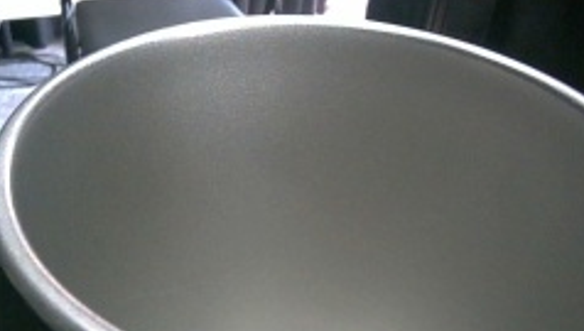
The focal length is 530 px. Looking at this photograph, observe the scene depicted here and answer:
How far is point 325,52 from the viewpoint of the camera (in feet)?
0.385

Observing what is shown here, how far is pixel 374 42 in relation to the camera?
115 mm

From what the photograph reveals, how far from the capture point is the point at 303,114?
4.80 inches

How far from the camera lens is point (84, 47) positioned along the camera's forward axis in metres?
0.971

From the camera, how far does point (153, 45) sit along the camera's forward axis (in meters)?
0.099

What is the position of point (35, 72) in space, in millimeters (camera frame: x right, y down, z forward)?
(-888, -323, 1792)

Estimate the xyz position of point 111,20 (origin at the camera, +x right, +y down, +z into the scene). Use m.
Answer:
(-0.370, -0.297, 1.076)

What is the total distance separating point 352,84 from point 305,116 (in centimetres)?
1.3

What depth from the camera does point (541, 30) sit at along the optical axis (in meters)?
1.359

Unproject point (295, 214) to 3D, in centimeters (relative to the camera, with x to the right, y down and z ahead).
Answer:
(0.1, 1.2, 12.8)

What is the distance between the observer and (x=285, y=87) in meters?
0.119

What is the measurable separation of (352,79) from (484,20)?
150.9 cm

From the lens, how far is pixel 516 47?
1.419 m

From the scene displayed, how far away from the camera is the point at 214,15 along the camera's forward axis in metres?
1.168
